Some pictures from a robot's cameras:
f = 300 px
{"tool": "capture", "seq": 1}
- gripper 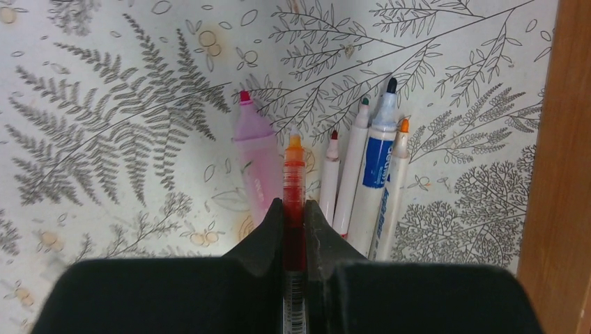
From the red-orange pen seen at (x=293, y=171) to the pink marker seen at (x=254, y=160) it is 48 millimeters.
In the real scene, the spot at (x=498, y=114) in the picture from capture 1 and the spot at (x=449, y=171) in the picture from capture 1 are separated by 40 millimeters, point to point.
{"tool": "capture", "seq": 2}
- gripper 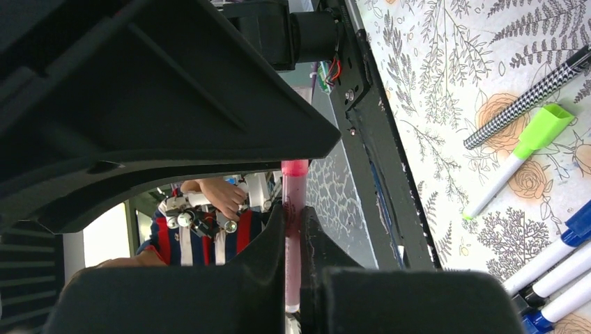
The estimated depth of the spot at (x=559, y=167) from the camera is 177 millimeters.
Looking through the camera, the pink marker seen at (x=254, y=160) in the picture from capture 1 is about 170 millimeters away.
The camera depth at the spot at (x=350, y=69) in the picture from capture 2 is 381 millimeters.
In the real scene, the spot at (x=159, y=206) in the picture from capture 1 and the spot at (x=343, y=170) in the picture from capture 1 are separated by 119 millimeters, point to point.
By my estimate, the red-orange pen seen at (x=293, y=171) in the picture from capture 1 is 128 millimeters from the camera.
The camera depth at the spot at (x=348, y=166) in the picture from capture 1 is 173 millimeters.
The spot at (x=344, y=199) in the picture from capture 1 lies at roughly 178 millimeters from the camera.
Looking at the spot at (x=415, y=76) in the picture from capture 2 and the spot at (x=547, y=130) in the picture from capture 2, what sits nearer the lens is the spot at (x=547, y=130) in the picture from capture 2.
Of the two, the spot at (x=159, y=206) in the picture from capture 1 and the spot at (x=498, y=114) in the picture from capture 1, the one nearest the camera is the spot at (x=498, y=114) in the picture from capture 1.
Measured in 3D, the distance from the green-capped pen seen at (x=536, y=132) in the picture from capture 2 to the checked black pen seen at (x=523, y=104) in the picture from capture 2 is 20 millimeters.
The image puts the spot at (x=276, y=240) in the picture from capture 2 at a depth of 93 millimeters.
